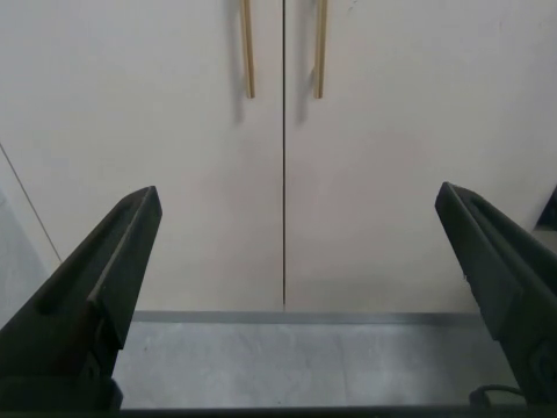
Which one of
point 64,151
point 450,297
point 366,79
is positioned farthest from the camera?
point 450,297

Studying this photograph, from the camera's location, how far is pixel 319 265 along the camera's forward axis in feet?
2.195

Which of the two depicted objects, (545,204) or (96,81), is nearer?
(96,81)

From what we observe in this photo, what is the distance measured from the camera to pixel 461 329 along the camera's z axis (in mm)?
834

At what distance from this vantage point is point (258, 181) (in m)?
0.561

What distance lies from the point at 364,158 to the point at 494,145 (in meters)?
0.176

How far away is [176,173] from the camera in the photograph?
554 mm

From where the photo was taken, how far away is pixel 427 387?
0.737 m

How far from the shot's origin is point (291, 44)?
443 millimetres

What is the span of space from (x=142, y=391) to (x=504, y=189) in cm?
73.7

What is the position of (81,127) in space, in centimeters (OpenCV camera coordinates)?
(-26.7, -11.1, 51.0)

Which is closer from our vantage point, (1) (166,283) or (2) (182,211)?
(2) (182,211)

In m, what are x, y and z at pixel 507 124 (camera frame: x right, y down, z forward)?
(0.302, -0.111, 0.502)

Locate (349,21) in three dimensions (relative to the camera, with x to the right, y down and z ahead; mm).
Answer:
(80, -210, 427)

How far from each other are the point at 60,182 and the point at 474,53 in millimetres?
589

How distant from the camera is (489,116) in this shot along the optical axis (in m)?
0.495

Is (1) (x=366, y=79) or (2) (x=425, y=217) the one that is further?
(2) (x=425, y=217)

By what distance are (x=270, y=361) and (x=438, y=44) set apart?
25.25 inches

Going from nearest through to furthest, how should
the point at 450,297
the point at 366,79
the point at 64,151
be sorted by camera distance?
1. the point at 366,79
2. the point at 64,151
3. the point at 450,297

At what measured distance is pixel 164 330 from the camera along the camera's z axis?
834 mm

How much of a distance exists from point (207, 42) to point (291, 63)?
10.2 centimetres

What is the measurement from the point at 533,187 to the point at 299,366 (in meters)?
0.529

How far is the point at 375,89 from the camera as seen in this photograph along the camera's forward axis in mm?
475
